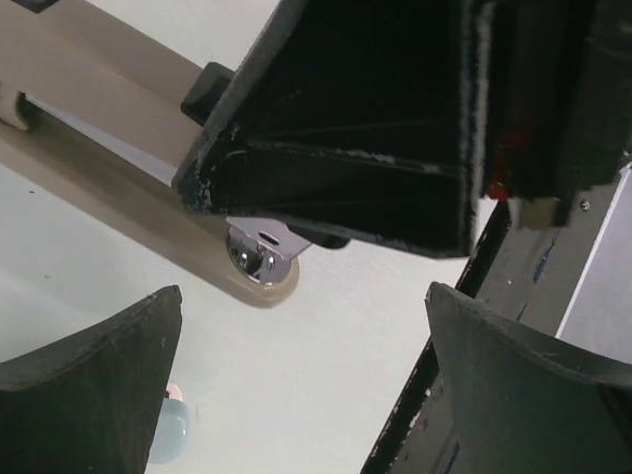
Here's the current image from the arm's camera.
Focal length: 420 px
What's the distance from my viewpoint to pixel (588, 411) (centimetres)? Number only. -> 6.4
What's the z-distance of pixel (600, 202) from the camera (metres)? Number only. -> 0.457
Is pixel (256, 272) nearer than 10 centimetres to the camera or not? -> no
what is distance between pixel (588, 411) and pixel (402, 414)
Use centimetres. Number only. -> 29.3
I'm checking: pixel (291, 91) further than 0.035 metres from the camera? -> yes
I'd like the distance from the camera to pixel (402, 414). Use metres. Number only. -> 0.332
